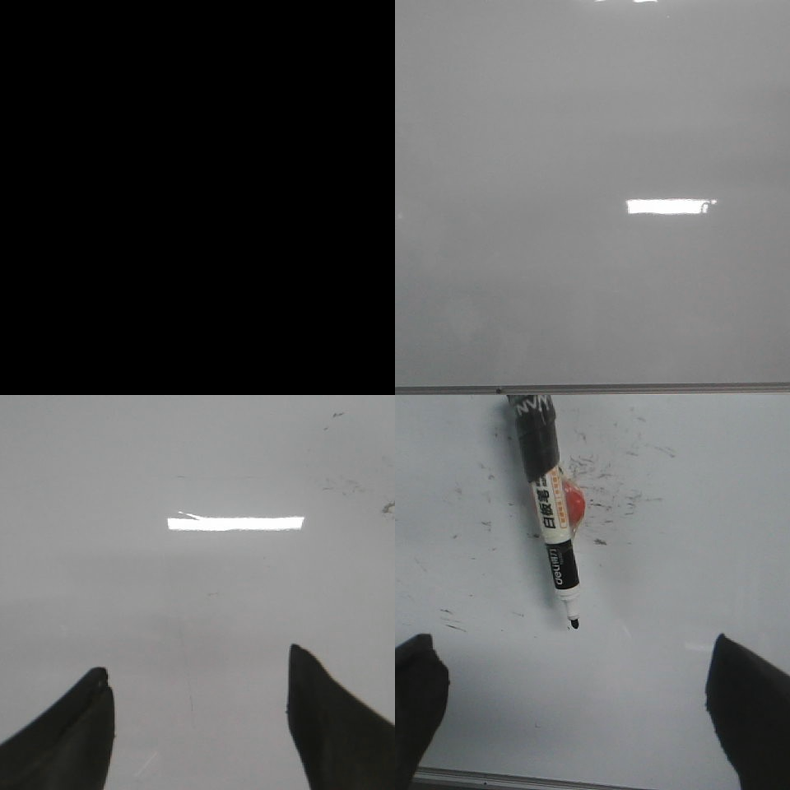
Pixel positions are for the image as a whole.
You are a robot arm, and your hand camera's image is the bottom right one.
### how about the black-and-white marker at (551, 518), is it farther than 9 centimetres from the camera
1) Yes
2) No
1)

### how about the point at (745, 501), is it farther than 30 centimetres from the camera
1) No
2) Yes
1)

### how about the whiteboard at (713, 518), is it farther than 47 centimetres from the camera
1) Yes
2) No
2)

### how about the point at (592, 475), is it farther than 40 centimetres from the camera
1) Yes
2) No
2)

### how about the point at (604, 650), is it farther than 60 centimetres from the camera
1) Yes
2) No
2)

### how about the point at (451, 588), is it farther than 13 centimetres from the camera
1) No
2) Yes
2)

